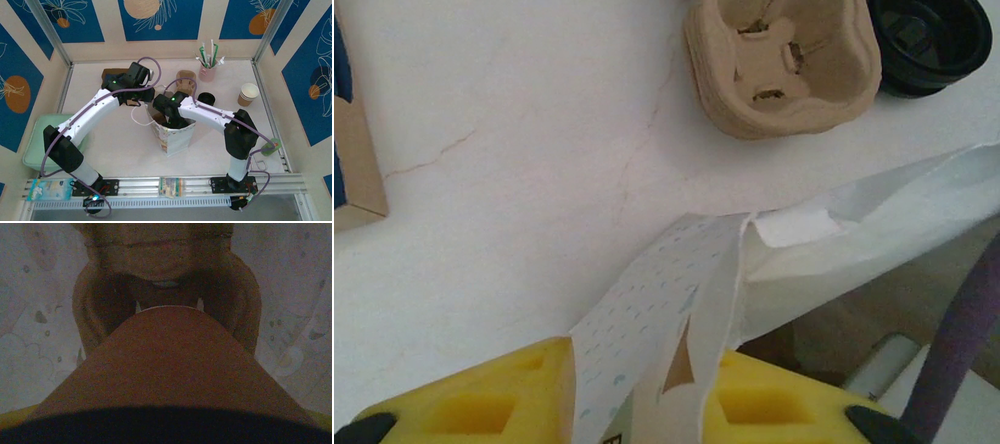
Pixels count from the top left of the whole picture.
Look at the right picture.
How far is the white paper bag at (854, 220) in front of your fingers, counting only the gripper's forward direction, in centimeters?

Along where the gripper points, the separation between its tips and the white paper bag at (854, 220) is 1.8 cm.

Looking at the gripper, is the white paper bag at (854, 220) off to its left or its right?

The side of the gripper that the white paper bag at (854, 220) is on is the right.

